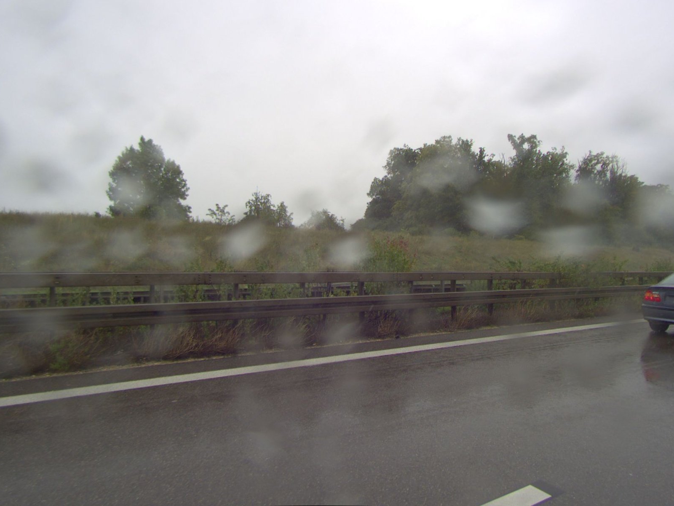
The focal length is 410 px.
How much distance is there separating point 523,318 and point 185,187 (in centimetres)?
4794

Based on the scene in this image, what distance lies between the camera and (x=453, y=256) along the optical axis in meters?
47.2

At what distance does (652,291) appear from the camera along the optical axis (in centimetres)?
866

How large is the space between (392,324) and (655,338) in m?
5.27

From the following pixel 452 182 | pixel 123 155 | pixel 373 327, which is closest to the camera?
pixel 373 327

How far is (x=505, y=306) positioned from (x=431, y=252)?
121ft

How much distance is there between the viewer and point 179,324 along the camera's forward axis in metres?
6.32

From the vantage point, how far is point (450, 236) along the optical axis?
5475 cm

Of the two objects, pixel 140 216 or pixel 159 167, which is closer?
pixel 140 216

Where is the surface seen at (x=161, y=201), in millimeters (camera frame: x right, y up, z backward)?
(-19831, 5590, -46403)

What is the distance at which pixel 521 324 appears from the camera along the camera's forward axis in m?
9.58

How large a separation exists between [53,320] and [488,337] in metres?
7.05

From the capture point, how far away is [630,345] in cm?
876

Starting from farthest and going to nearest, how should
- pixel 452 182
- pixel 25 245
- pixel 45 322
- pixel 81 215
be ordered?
pixel 452 182 → pixel 81 215 → pixel 25 245 → pixel 45 322

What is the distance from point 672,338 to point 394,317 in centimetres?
540

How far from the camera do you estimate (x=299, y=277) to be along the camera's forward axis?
7.62 meters

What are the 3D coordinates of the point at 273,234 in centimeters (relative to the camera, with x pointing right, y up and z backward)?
(-593, 164, -3850)

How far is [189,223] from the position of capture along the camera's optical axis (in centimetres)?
3651

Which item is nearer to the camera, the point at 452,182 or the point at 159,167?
the point at 159,167

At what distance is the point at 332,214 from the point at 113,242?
23.7 meters

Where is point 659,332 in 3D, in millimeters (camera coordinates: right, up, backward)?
(6472, -1531, -8526)

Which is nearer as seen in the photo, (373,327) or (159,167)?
(373,327)

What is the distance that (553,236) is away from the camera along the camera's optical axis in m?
74.8
